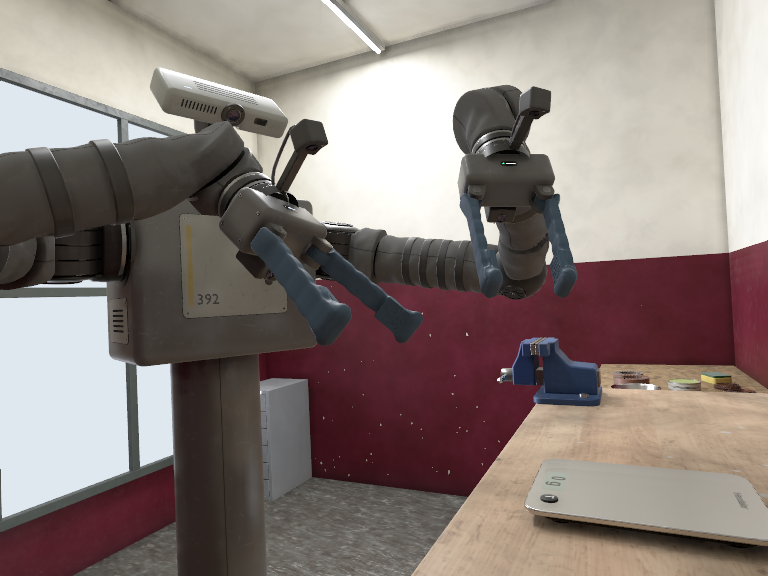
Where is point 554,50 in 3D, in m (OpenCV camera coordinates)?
(0.874, -1.217, 2.609)

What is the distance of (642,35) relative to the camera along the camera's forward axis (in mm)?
2439

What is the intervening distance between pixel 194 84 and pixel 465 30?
2389 millimetres

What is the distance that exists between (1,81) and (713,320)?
124.49 inches

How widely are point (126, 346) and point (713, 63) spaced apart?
2.684 metres

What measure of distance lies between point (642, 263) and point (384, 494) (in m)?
1.844

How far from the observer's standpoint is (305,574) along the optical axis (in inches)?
81.97

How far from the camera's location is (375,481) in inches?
119.77

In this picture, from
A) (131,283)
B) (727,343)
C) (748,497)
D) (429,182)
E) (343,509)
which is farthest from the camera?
(429,182)

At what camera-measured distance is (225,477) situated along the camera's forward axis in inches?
32.99

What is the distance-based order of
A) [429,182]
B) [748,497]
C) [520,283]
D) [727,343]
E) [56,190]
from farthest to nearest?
[429,182] > [727,343] > [520,283] > [748,497] > [56,190]

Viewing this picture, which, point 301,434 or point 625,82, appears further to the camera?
point 301,434

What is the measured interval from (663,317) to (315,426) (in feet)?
6.789

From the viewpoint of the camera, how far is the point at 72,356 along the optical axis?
219.3 centimetres

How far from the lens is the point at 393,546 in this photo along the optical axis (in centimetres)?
228.4

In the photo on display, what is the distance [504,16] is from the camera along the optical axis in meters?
2.716

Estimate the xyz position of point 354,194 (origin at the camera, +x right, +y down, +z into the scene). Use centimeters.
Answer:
(-18.0, -56.9, 310.0)

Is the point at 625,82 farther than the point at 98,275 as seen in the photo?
Yes

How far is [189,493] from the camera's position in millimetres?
836

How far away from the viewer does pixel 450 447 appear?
2845mm

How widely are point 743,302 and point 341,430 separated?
2189mm

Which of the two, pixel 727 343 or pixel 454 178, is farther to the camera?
pixel 454 178

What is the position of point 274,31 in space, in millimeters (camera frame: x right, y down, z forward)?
(-600, -1405, 2788)
